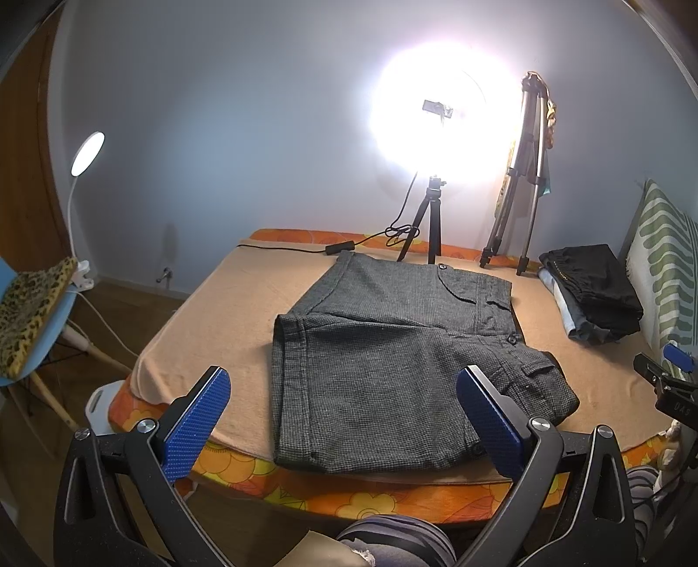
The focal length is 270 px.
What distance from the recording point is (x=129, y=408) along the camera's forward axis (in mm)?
268

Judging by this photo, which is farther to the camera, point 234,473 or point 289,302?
point 289,302

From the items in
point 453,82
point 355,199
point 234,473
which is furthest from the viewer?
point 355,199

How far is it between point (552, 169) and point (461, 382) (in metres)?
0.71

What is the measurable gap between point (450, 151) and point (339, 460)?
2.042 feet

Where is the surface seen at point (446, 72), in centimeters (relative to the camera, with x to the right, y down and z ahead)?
(22.4, -48.0, 41.1)

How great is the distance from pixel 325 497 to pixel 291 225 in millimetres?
662

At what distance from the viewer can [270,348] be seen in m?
0.38

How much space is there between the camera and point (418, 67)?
419 mm

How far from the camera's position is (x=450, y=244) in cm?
66.7

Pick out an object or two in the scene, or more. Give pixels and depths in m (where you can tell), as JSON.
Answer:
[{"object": "clip lamp", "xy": [89, 154]}, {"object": "beige blanket", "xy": [210, 314], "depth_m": 0.435}]

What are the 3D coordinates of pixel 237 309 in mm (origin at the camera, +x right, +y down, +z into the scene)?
(-190, 34, 446)

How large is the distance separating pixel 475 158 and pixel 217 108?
685 mm

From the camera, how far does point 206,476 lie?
216mm

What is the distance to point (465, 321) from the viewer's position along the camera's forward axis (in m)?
0.40

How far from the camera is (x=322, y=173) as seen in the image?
0.63 meters

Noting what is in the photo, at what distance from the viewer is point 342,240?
674 mm

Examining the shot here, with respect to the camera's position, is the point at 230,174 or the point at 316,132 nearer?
the point at 316,132
